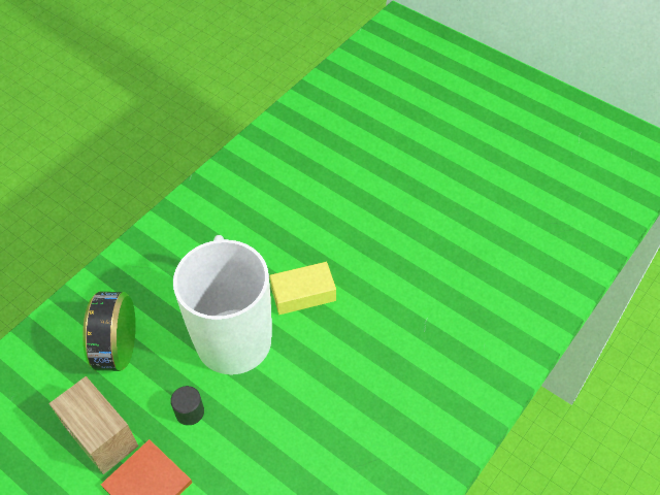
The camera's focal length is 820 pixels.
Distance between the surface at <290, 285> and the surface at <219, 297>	8.2 centimetres
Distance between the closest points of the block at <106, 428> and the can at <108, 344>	1.8 centimetres
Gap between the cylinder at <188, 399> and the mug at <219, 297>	3.6 centimetres
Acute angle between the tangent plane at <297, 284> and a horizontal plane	0 deg
